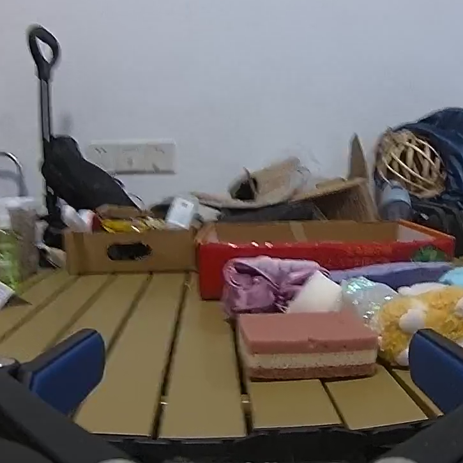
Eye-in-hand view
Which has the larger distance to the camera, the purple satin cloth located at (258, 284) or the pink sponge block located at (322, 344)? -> the purple satin cloth
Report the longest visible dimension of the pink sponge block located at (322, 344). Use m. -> 0.103 m
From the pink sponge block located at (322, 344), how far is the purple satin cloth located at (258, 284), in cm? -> 13.7 cm
